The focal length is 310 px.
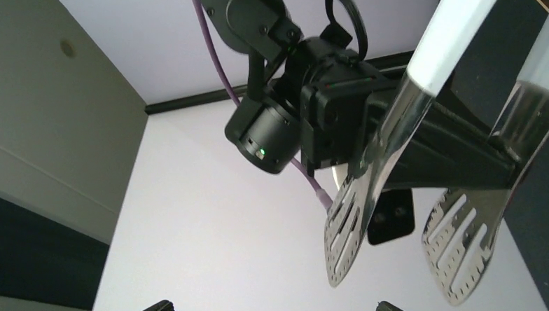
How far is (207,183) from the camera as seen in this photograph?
86.6cm

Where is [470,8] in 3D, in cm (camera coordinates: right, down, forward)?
(5.1, -3.8, 7.8)

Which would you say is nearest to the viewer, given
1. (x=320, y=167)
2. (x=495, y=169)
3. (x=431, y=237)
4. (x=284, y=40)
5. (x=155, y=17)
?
(x=495, y=169)

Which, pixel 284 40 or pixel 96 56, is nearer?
pixel 284 40

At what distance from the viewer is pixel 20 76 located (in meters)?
1.735

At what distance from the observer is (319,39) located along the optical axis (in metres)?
0.263

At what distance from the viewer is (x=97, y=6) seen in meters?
0.791

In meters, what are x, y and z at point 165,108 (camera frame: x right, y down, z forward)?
(-0.387, -0.166, 1.082)

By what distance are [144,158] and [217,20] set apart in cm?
86.8

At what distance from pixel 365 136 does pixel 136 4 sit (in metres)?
0.831

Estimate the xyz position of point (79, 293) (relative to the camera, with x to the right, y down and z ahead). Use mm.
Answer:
(-1224, 863, 1902)

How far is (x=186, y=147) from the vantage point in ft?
3.179

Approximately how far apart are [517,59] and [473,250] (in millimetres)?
492

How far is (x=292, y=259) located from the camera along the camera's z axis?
0.690 meters

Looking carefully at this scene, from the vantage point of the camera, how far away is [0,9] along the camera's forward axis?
1.689m

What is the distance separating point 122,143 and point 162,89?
1.545m

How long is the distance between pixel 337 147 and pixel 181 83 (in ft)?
3.049

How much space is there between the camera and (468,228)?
0.439 feet

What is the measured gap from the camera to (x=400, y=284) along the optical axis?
61.0cm

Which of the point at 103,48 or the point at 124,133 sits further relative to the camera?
the point at 124,133

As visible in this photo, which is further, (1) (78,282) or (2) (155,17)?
(1) (78,282)

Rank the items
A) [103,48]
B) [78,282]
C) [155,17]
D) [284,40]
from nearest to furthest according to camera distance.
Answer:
[284,40]
[155,17]
[103,48]
[78,282]

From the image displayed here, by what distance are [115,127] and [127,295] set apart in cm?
183.9
